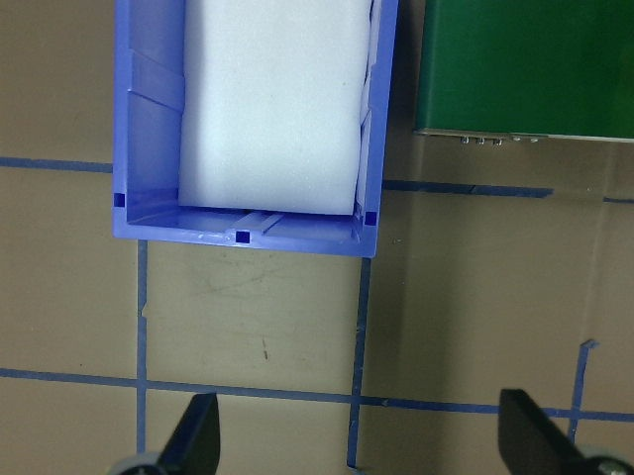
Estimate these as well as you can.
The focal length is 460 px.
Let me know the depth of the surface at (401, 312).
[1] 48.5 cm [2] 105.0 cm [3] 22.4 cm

1

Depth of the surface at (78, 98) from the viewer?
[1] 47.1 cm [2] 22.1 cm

1

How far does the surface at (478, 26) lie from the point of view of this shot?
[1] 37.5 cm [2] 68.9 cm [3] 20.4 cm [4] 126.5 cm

1

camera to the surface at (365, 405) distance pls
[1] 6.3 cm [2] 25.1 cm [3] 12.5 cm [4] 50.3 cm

4

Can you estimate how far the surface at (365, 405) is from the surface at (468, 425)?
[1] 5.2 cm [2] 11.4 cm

2

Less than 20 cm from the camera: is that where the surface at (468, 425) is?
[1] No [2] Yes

1

